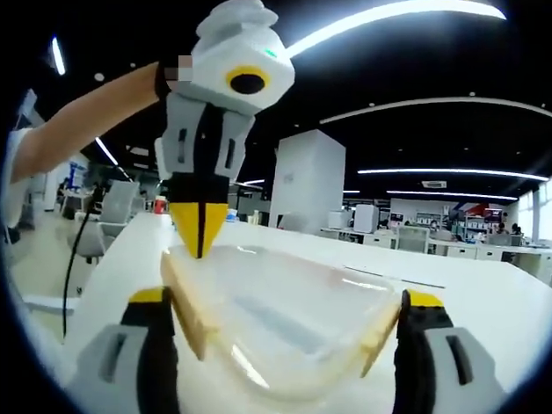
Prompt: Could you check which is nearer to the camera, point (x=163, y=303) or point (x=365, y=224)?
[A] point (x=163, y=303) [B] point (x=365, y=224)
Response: [A]

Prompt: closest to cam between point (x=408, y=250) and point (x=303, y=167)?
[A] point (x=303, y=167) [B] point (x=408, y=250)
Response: [B]

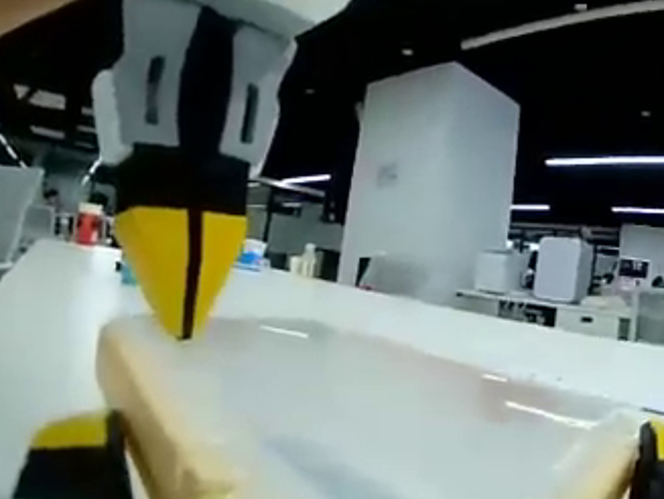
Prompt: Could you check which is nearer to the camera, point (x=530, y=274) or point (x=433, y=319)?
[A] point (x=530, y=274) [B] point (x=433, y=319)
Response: [B]

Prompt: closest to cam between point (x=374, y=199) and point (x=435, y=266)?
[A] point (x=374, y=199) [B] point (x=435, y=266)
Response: [B]

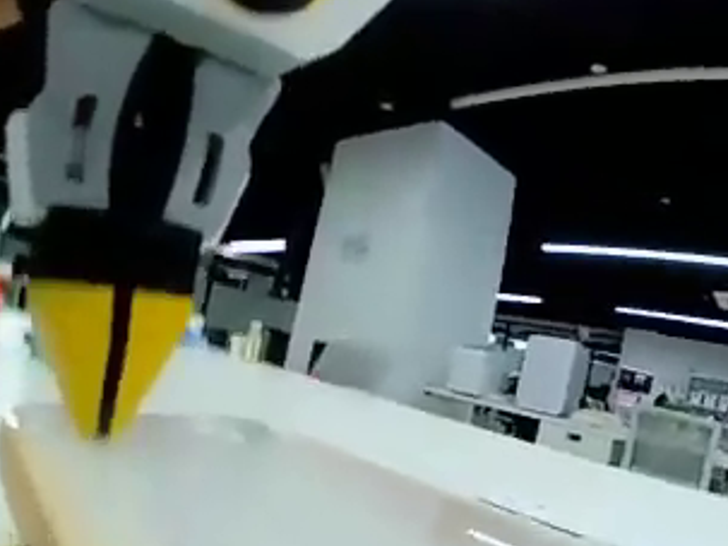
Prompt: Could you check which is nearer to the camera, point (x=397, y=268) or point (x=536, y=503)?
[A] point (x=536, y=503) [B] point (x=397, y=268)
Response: [A]

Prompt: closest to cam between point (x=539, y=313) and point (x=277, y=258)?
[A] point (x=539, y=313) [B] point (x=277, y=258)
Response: [B]

